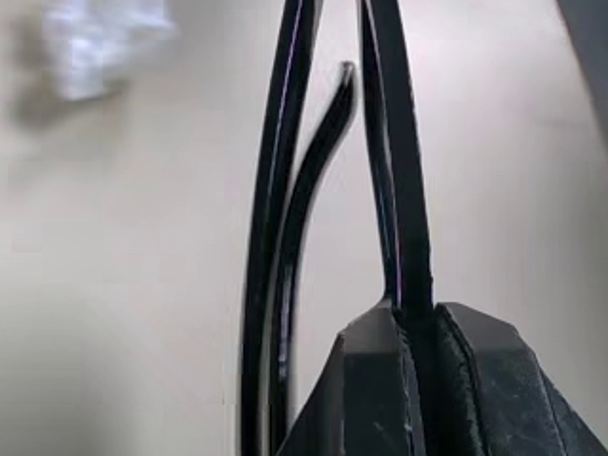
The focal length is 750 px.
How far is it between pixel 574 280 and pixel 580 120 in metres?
0.077

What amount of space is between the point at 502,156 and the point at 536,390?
0.698 feet

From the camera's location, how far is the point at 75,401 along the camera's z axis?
19.2 centimetres

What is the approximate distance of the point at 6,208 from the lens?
0.216 metres

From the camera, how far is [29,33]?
0.248 m

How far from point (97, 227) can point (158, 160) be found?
0.097 ft

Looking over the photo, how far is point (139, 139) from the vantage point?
237mm

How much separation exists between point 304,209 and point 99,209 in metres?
0.117

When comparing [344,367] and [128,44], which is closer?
[344,367]

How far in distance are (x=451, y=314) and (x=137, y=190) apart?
0.519 feet

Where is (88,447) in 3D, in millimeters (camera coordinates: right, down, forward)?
(-54, 55, 187)

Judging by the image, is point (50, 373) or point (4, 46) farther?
point (4, 46)

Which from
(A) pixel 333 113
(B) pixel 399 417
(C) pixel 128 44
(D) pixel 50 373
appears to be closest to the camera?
(B) pixel 399 417

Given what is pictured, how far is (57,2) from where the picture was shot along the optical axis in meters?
0.244

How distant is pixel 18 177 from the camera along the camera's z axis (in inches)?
8.73

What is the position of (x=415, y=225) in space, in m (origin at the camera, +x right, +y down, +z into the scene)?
(0.014, 0.000, 0.094)

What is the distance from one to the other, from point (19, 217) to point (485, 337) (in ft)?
0.556

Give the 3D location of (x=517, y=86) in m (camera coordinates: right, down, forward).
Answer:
(0.086, -0.057, 0.296)

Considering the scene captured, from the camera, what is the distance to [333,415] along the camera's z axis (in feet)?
0.230

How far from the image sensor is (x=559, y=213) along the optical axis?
26.6 centimetres

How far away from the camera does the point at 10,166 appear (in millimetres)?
223

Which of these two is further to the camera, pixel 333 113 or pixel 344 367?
pixel 333 113

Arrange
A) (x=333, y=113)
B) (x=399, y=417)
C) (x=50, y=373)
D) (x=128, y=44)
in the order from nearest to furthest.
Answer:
1. (x=399, y=417)
2. (x=333, y=113)
3. (x=50, y=373)
4. (x=128, y=44)
